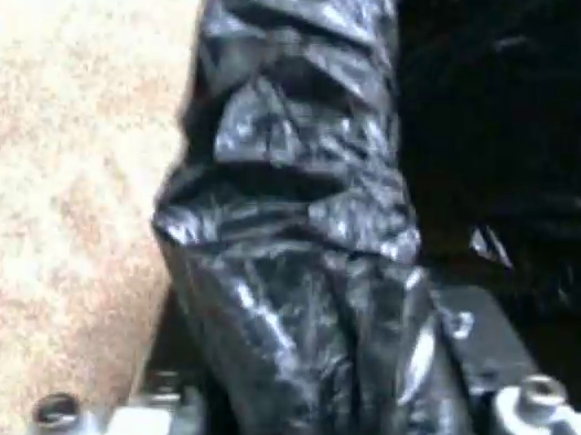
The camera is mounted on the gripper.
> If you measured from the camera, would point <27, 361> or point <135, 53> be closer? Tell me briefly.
Going with point <27, 361>.
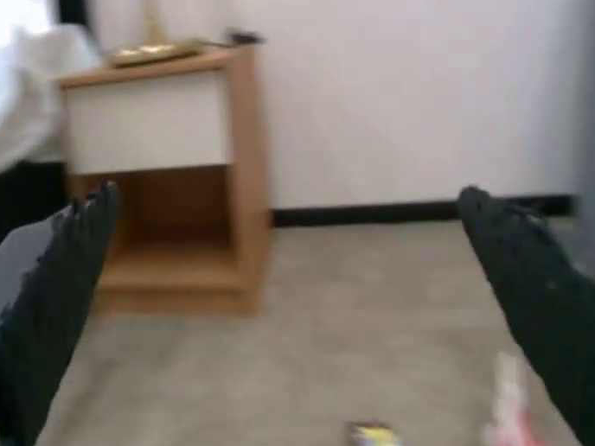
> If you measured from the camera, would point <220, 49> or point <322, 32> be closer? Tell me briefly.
Going with point <220, 49>.
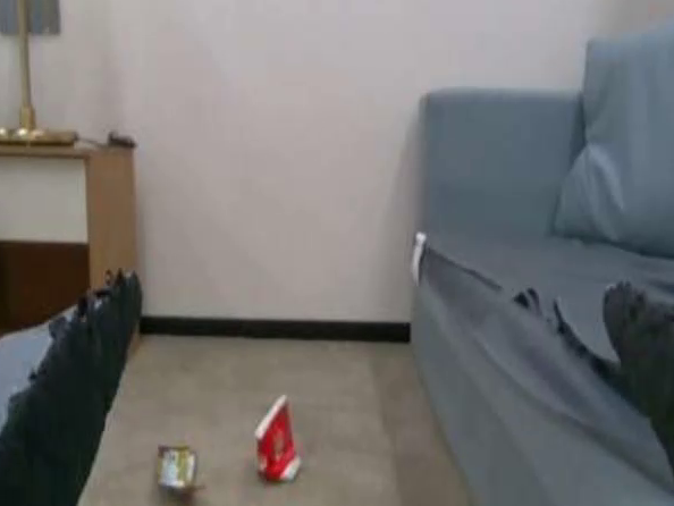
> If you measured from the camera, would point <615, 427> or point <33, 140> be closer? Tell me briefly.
Going with point <615, 427>.
